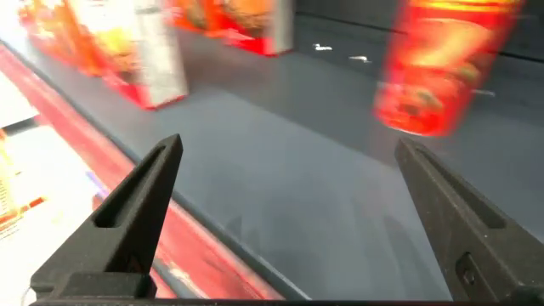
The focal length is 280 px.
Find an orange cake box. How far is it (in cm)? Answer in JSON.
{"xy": [256, 20], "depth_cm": 40.9}
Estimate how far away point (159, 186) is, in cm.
9.9
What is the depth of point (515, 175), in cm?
25.1
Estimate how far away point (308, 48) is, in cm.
43.4
